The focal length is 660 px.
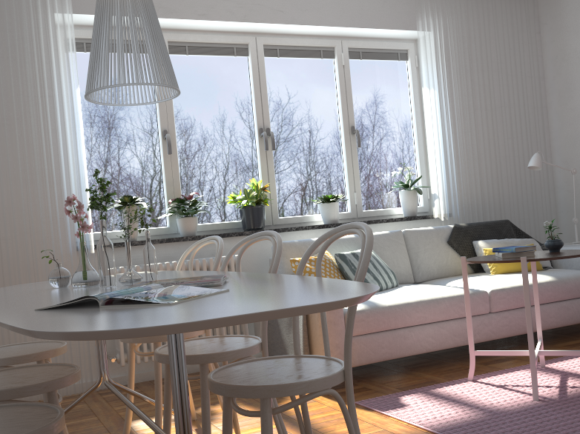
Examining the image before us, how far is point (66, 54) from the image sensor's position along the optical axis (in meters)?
4.13

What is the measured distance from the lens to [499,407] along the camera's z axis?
3054 mm

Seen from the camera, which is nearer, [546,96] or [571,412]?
[571,412]

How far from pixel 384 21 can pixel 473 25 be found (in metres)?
0.83

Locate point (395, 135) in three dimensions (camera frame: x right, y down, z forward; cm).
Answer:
(89, -69, 563)

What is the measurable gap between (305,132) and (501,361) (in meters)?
2.28

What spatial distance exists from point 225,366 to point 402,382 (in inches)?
78.0

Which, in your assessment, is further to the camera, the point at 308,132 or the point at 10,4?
the point at 308,132

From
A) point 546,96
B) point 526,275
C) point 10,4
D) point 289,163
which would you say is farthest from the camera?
point 546,96

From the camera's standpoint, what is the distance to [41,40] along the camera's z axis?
4.09m

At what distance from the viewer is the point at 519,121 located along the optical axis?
5795 mm

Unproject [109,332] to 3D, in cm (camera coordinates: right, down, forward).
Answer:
(-31, 20, 110)

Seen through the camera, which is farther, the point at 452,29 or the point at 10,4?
the point at 452,29

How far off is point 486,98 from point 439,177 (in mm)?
879

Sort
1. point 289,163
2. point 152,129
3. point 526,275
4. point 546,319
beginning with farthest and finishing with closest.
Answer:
point 289,163, point 152,129, point 546,319, point 526,275

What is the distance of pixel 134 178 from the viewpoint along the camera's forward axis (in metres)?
4.62

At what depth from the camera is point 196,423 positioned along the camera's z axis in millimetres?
3219

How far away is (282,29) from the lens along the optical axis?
5.05 metres

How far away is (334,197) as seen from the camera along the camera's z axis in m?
5.03

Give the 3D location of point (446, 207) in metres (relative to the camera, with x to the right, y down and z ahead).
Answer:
(1.26, -0.07, 5.40)

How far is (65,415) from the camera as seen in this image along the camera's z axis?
3.56m

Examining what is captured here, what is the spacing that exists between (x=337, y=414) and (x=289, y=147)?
251 centimetres

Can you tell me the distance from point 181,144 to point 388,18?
6.50ft
